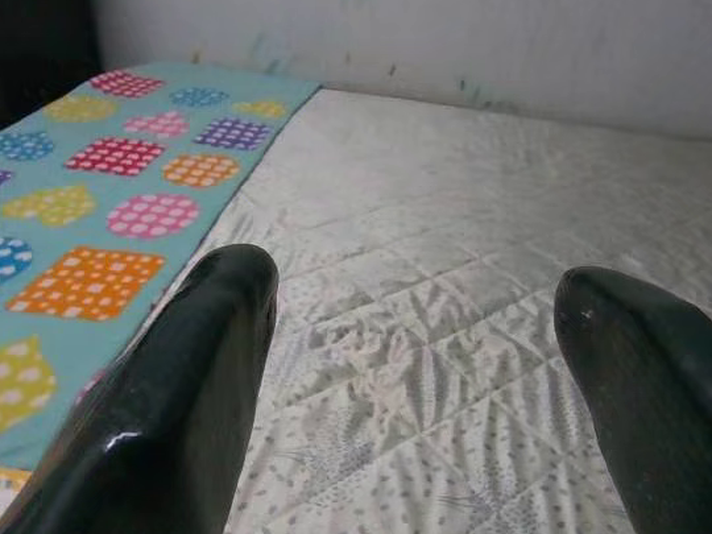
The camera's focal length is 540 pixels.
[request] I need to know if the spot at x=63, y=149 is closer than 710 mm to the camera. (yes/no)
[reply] No.
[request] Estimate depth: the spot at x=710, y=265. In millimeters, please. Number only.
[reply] 801
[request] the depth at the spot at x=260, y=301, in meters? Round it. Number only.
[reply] 0.09
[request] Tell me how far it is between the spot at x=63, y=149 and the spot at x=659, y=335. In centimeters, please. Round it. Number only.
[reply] 102
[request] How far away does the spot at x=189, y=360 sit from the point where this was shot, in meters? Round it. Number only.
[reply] 0.07
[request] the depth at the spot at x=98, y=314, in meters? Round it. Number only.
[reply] 0.60
